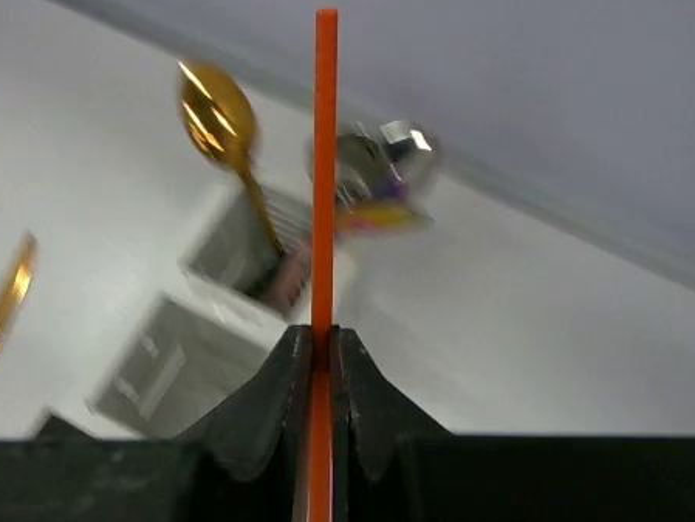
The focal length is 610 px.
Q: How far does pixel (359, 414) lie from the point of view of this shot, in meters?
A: 0.089 m
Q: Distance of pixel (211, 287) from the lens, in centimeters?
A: 35.8 cm
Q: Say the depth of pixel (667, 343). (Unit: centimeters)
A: 48.2 cm
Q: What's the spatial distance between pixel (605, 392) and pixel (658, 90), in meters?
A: 0.218 m
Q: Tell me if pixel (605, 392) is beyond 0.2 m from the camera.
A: yes
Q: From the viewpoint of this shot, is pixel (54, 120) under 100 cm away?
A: yes
